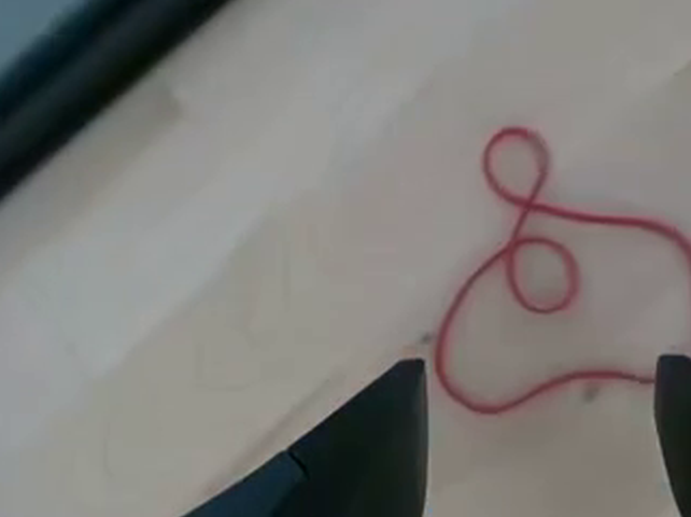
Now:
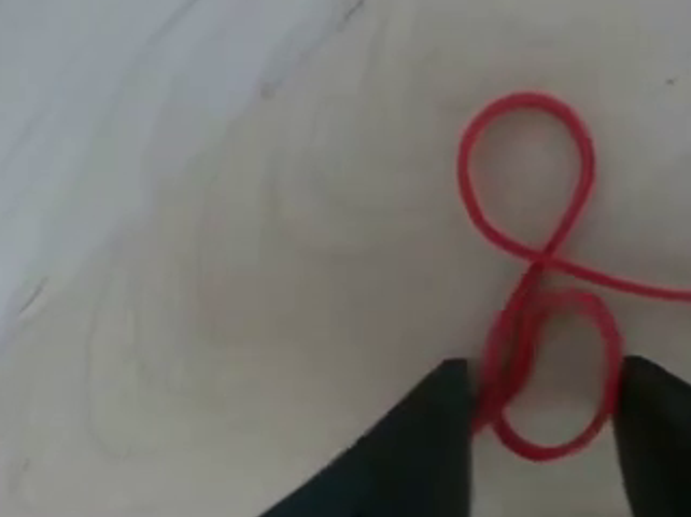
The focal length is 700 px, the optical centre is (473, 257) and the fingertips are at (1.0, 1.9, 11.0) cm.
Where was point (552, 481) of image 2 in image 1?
[545, 328]
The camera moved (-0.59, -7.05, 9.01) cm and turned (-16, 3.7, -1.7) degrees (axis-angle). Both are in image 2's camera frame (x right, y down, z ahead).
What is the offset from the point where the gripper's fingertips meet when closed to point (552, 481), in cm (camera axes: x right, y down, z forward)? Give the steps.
Same point in image 1: (545, 328)
Lens distortion: small
Corrected for the turn = (545, 328) rotated by (16, -3.7, 1.7) degrees = (501, 132)
Shift in y = 132 - 481 = -349 px
Pixels from centre = 132 - 257 = -125 px
Depth = (focal length · move down - pixels from centre · move ahead) / shift = (700 · (-7.05) - (-125) · 9.01) / (-349) = (-4935 - (-1126.25)) / (-349) = -3808.75 / (-349) = 10.9 cm
Right of the camera = (x - centre x) · depth / focal length = (552 - 473) · 10.9 / 700 = 1.2 cm
Down from the camera = (y - centre y) · depth / focal length = (481 - 257) · 10.9 / 700 = 3.5 cm
From the fingertips = (right, down, depth) - fingertips = (1.2, 3.5, 10.9) - (1.0, 1.9, 11.0) = (0.2, 1.6, -0.1) cm
Between the fingers? maybe
